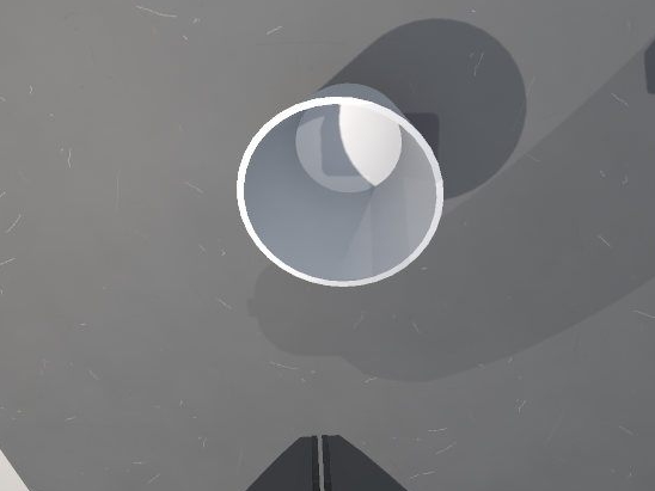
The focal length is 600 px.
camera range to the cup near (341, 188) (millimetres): 345
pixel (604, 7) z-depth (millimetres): 292
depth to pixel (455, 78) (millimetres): 314
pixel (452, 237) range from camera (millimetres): 358
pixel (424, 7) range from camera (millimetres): 299
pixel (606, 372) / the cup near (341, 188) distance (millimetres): 216
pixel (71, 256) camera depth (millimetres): 389
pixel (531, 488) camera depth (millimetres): 454
